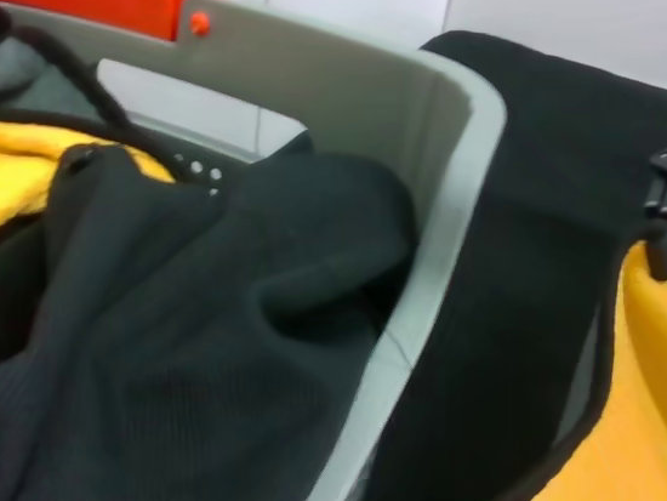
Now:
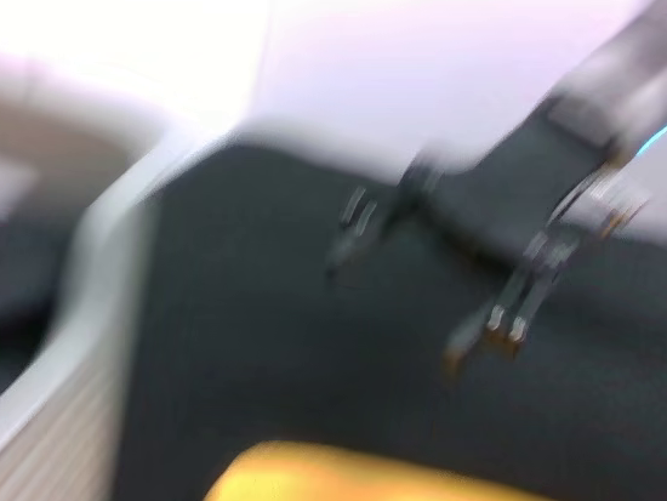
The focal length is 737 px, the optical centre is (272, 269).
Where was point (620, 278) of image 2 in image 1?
out of view
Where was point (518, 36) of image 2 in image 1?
out of view
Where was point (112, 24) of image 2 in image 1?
out of view
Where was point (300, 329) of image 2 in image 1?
[556, 226]
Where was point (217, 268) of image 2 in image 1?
hidden
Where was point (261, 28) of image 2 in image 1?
out of view
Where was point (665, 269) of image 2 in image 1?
out of view
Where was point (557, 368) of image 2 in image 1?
out of view
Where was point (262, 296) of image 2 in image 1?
[514, 185]
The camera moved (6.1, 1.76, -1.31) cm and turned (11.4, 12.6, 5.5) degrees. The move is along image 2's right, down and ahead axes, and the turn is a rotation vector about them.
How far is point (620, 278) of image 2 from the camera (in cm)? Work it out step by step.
Match in image 1: out of view, so can't triangulate
Depth ≈ 64.2 cm
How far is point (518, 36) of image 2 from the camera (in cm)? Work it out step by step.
Match in image 1: out of view, so can't triangulate
Depth ≈ 78.1 cm
